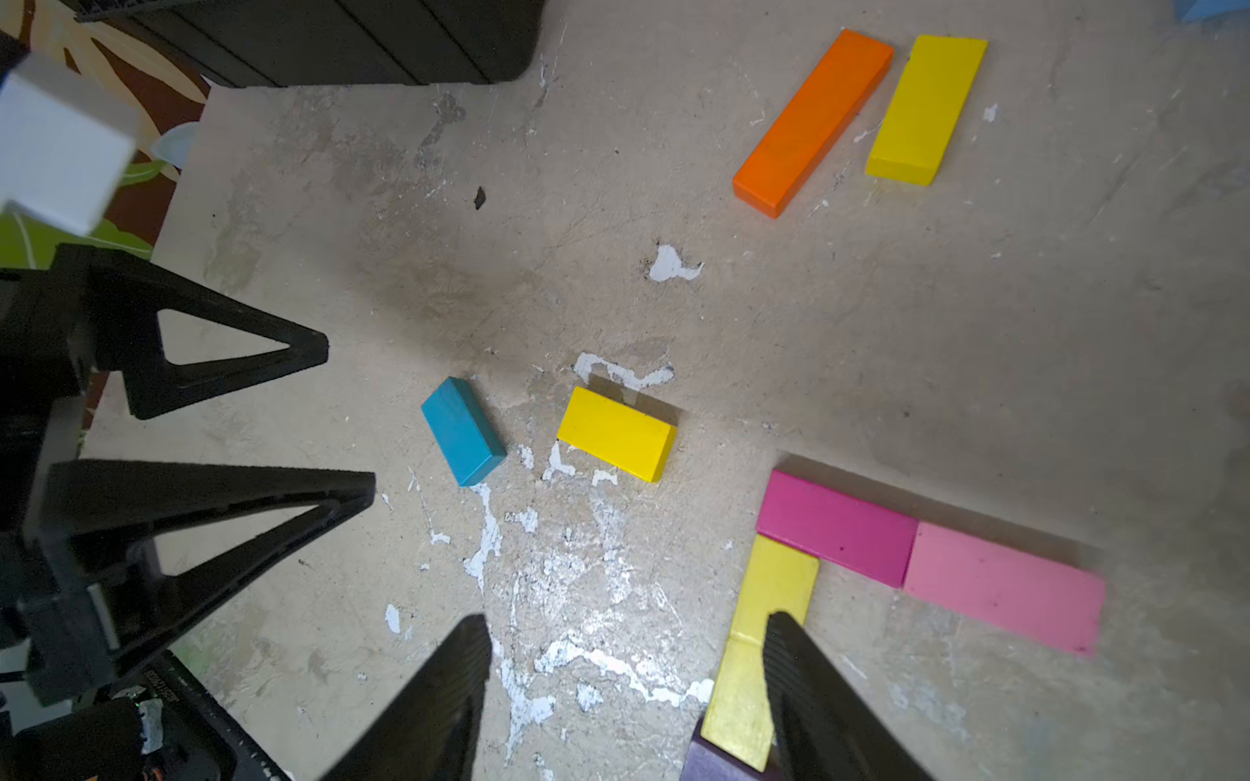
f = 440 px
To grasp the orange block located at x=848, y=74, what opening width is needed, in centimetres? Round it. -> 3 cm.
